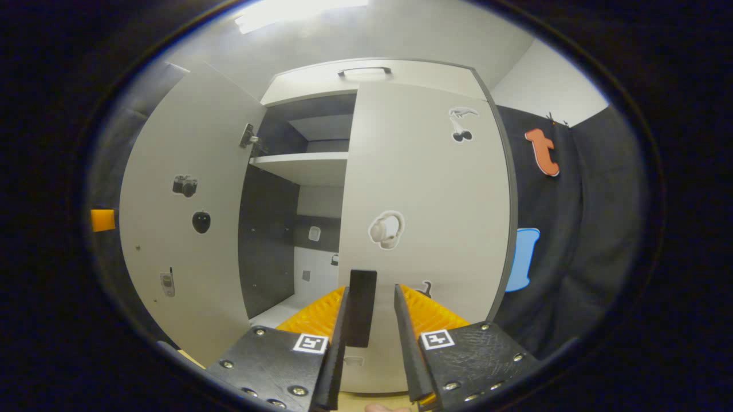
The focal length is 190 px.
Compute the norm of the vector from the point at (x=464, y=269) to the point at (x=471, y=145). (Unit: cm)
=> ~22.6 cm
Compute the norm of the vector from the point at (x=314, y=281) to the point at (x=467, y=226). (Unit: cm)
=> ~52.3 cm
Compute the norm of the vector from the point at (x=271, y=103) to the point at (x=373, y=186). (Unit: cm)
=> ~35.3 cm
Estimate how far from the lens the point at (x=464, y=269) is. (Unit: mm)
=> ~237 mm
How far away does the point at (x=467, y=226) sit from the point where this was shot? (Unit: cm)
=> ~24.5 cm
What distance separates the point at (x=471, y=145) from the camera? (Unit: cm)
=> ~25.3 cm
